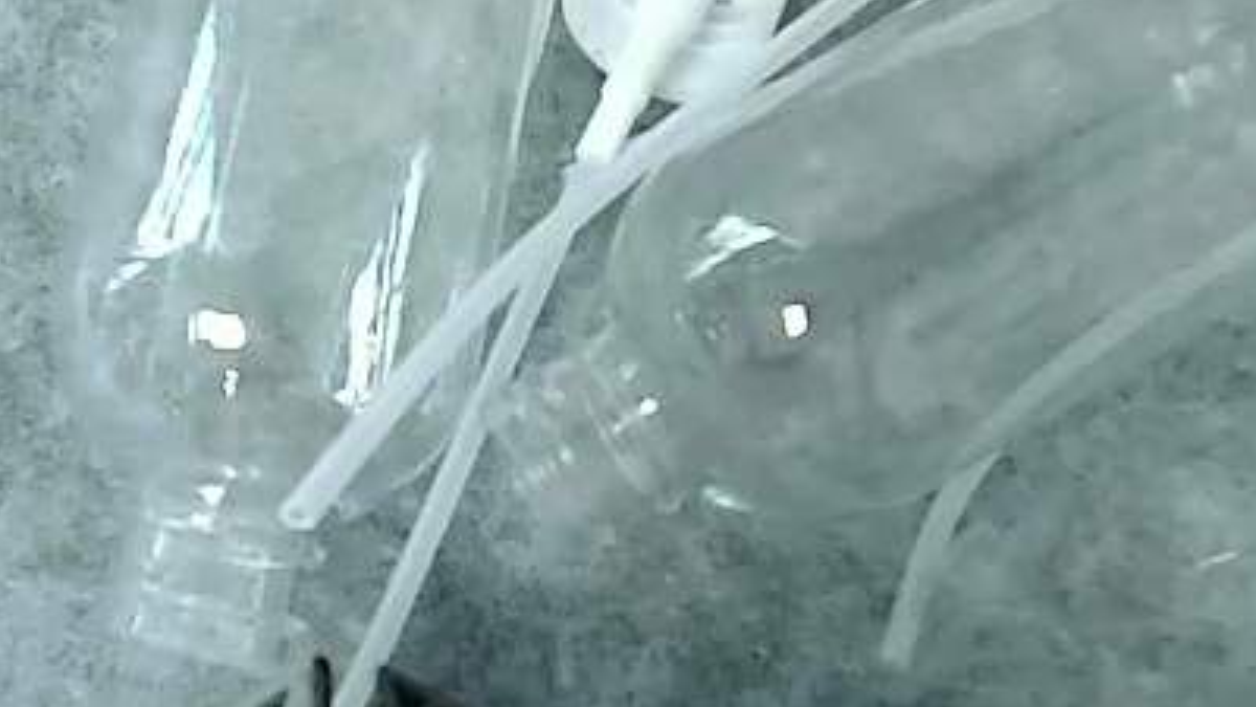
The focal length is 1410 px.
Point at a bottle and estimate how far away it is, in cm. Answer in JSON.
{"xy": [290, 196], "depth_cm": 17.4}
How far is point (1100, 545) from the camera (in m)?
0.157
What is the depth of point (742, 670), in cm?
15.5
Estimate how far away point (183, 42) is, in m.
0.181
